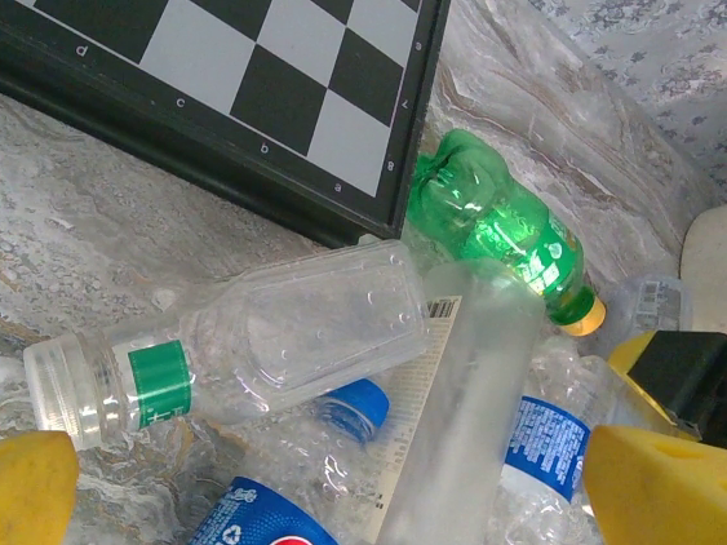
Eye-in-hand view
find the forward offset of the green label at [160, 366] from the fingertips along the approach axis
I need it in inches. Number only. 3.0
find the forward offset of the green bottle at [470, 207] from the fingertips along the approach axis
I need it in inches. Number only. 7.6
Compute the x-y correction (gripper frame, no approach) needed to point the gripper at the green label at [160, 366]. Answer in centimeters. left 5.8, down 3.6
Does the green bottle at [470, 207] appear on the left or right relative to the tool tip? right
